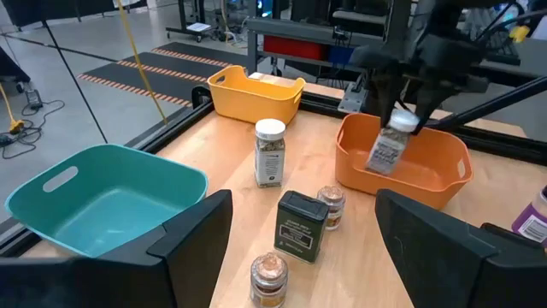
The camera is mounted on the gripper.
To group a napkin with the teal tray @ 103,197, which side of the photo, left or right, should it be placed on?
Left

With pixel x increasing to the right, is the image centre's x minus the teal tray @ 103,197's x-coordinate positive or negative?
Positive

